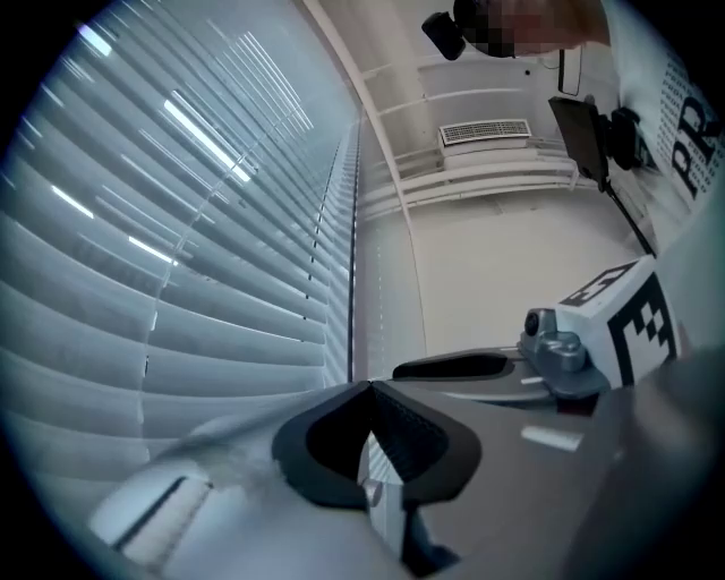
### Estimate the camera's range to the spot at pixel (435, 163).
1.79 m.

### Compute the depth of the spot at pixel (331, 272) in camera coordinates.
0.21 m.

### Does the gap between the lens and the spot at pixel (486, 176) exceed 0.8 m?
Yes.

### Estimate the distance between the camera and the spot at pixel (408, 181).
1.59 m.

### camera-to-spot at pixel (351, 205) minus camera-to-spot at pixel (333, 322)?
0.07 m.

